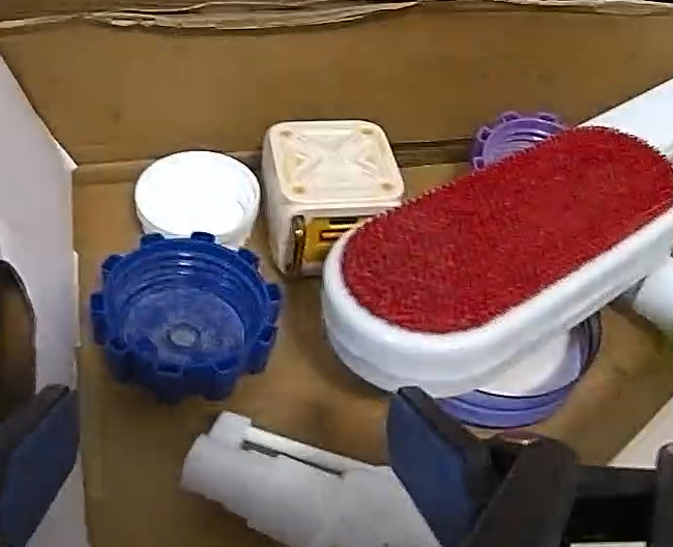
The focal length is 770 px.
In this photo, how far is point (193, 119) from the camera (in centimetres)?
26.1

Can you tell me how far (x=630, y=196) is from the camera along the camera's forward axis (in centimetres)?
22.5

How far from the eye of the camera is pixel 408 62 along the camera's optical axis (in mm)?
269

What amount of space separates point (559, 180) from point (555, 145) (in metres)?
0.018

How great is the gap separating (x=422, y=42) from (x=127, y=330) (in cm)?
14.4

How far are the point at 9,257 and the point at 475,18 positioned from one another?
17.7 cm

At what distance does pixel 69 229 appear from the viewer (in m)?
0.246

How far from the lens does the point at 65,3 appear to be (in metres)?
0.362

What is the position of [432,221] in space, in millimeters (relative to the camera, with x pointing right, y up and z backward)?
(26, 14, -211)

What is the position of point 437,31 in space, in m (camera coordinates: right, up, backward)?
(0.037, 0.085, -0.264)

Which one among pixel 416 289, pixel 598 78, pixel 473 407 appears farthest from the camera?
pixel 598 78

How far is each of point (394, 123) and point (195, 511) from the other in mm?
160

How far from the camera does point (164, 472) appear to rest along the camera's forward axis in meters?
0.201

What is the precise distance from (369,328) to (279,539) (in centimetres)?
5.5

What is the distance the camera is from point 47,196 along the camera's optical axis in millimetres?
233

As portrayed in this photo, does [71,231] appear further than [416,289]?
Yes

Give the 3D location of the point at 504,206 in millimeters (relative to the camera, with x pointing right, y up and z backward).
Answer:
(48, 18, -216)

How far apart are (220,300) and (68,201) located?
76 mm

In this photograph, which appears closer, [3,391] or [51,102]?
[3,391]

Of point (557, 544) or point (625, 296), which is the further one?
point (625, 296)

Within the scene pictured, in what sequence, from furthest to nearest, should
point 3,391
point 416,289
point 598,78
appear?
point 598,78 > point 416,289 > point 3,391

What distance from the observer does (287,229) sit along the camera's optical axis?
23.7cm

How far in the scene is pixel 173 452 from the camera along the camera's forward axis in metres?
0.206
